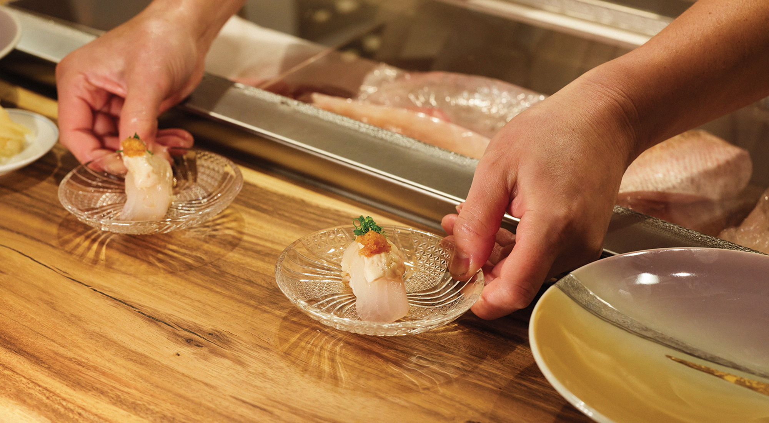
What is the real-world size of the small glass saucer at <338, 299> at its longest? 4.9 inches.
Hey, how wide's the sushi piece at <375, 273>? 1.4 inches.
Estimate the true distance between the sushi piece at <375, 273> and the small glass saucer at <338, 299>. 1.5 inches.
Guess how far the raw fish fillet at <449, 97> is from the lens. 26.6 inches.
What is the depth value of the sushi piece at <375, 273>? 15.1 inches.
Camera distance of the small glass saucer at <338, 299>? 16.1 inches.
